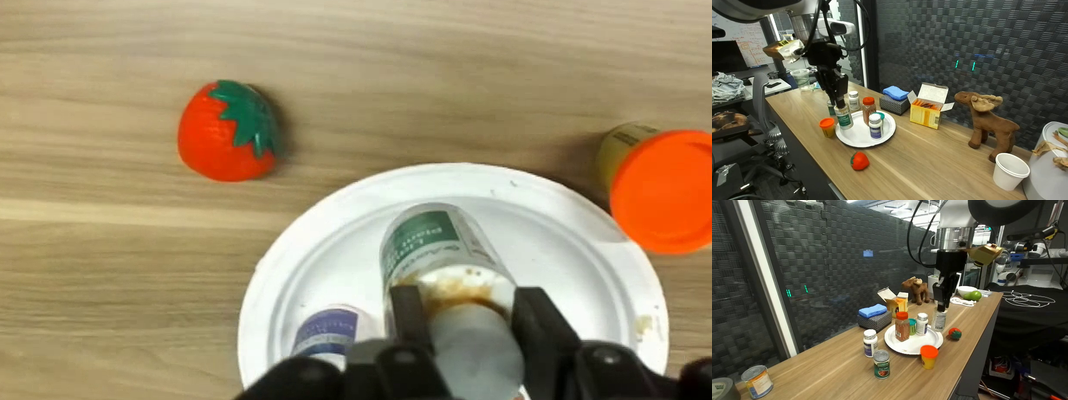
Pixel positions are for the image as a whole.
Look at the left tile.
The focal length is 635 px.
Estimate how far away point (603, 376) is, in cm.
12.0
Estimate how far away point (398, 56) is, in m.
0.29
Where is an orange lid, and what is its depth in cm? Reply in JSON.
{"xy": [681, 189], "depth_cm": 25.6}
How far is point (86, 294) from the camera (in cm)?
35.1
